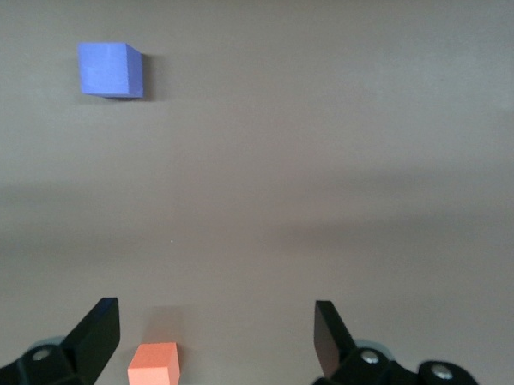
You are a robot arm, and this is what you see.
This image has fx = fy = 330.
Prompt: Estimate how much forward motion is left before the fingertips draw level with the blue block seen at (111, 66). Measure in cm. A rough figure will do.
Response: 26

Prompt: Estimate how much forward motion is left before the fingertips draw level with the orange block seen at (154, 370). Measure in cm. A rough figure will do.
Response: 30

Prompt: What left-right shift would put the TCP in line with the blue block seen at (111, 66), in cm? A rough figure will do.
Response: left: 15

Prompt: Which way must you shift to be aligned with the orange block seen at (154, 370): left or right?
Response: left

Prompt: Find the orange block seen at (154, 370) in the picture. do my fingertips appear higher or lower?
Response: higher

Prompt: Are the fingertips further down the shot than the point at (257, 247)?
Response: yes

